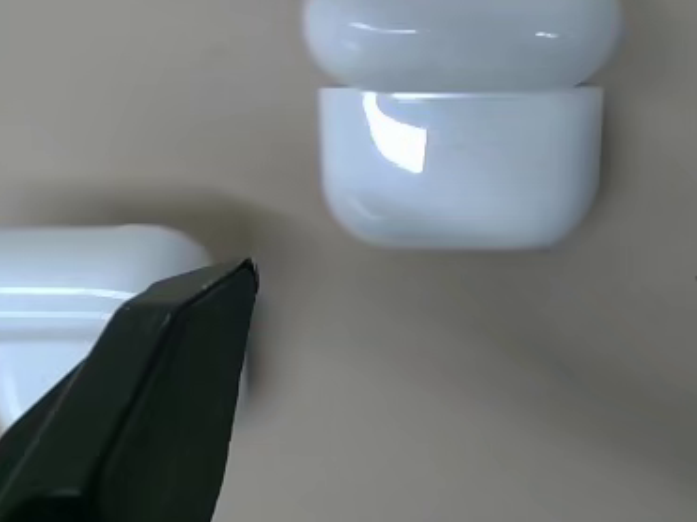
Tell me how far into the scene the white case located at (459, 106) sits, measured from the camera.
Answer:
about 11.8 cm
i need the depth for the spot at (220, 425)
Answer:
about 8.9 cm
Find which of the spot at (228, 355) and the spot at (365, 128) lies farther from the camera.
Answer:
the spot at (365, 128)
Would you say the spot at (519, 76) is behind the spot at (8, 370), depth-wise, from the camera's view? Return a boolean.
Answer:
false
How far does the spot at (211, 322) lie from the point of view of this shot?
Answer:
about 8.5 cm
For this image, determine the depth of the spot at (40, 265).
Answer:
about 13.3 cm
